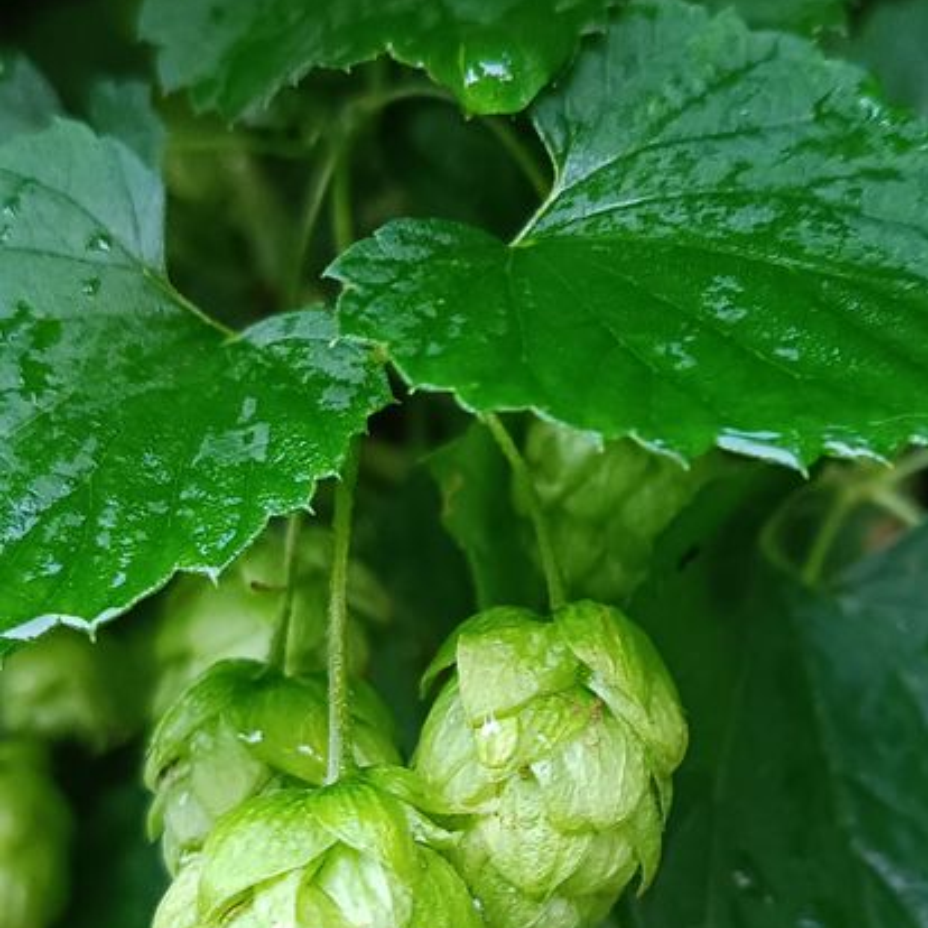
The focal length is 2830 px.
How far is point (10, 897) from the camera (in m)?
0.292
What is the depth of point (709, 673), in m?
0.272
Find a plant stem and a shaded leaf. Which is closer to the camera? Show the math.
Plant stem: at (341, 619), depth ~ 21.4 cm
Shaded leaf: at (886, 866), depth ~ 26.6 cm
Compare the depths: 21.4 < 26.6
Closer: plant stem
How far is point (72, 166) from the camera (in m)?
0.227
